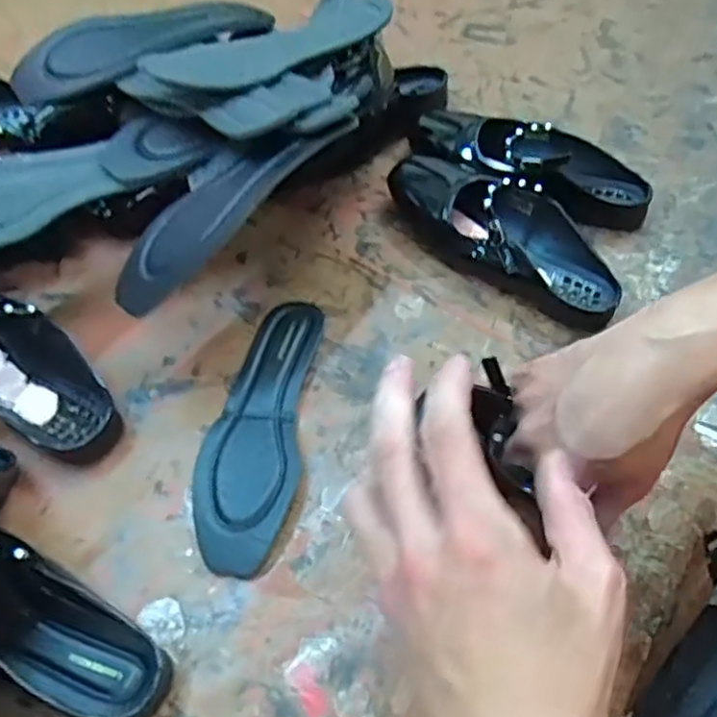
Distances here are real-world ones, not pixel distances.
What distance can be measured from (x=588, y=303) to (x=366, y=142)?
0.270 metres

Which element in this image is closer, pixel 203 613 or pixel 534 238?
pixel 203 613

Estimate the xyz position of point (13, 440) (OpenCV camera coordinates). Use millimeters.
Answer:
(-245, 61, 550)

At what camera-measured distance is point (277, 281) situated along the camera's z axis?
63.5 cm

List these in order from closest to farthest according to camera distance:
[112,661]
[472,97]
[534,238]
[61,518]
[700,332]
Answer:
[700,332] → [112,661] → [61,518] → [534,238] → [472,97]

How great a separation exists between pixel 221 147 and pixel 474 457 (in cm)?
40.0

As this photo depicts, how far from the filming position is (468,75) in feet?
2.480

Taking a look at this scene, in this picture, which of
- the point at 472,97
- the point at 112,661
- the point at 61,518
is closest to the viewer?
the point at 112,661

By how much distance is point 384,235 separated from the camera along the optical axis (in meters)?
0.627

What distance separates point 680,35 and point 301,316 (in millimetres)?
547

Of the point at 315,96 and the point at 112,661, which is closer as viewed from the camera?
the point at 112,661

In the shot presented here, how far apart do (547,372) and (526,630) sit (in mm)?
178

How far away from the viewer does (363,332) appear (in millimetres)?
582

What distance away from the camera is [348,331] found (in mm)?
585

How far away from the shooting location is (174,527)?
511mm

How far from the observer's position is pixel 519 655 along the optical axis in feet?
0.738

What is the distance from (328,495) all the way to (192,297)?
231mm

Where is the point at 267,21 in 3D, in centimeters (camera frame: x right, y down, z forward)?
(-7.5, -29.9, 65.6)

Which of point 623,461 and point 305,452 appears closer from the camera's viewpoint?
point 623,461

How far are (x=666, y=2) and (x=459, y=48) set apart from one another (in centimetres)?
25.7

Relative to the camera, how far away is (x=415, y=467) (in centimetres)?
26.3

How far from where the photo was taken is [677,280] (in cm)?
56.5

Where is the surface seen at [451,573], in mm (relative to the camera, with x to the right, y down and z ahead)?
(33, 76, 240)
